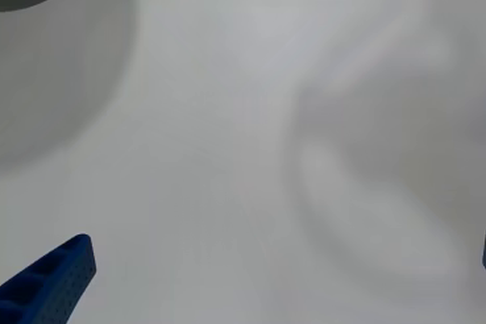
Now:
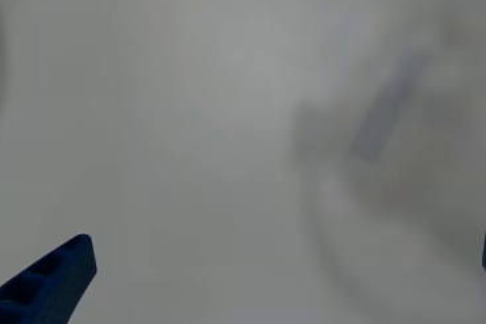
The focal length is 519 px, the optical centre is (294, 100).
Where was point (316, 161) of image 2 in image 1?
[432, 140]
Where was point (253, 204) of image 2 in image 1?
[371, 174]
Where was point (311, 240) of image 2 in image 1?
[424, 211]
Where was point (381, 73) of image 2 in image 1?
out of view
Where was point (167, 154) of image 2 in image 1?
[292, 120]
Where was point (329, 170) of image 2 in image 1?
[444, 149]
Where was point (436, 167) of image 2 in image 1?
out of view
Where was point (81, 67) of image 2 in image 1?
[209, 30]
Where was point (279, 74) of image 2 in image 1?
[401, 56]
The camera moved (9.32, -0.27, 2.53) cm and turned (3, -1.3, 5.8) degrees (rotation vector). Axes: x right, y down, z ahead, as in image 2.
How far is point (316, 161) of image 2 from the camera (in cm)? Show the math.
In image 1: (432, 140)
Lens distortion: small
With the camera's turn undone = (432, 140) rotated by (-3, 1.3, -5.8) degrees = (450, 153)
Disparity in x = 450 - 316 = 134 px
Pixels from centre = 450 - 294 = 156 px
Depth = (focal length × move right - pixels from centre × move ahead) / disparity = (519 × 9.32 - 156 × 2.53) / 134 = (4837.08 - 394.68) / 134 = 4442.4 / 134 = 33.2 cm
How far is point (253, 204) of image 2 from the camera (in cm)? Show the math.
In image 1: (371, 174)
Lens distortion: small
With the camera's turn undone = (371, 174) rotated by (-3, 1.3, -5.8) degrees = (392, 193)
Disparity in x = 392 - 253 = 139 px
Pixels from centre = 392 - 294 = 98 px
Depth = (focal length × move right - pixels from centre × move ahead) / disparity = (519 × 9.32 - 98 × 2.53) / 139 = (4837.08 - 247.94) / 139 = 4589.14 / 139 = 33.0 cm
